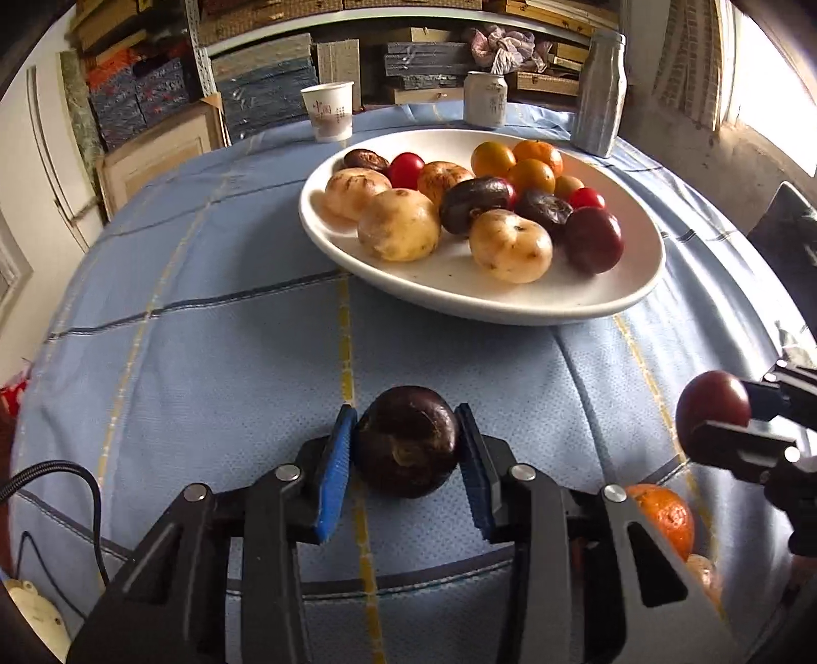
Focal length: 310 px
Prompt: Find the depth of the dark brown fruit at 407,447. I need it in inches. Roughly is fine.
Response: It's 4 in away.

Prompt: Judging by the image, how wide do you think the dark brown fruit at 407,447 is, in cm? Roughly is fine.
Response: Best guess: 4 cm.

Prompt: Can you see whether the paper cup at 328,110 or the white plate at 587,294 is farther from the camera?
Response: The paper cup is the more distant one.

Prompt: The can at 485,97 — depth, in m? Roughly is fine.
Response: I'd say 0.34 m.

